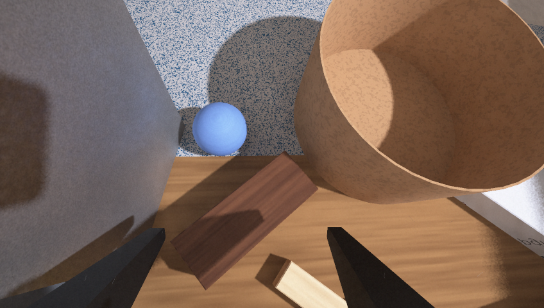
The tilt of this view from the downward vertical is 19°.
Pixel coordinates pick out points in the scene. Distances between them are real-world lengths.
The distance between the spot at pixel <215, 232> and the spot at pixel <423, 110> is 22.6 cm.
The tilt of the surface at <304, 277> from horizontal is 1°.
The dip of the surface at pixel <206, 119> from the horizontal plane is 23°.
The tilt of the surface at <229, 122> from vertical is 66°.
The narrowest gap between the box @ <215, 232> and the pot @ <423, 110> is 2.0 cm.
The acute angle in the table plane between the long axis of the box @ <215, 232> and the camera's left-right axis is 41°.
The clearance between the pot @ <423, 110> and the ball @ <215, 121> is 4.5 cm.
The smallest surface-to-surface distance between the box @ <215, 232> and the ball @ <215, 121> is 2.6 cm.
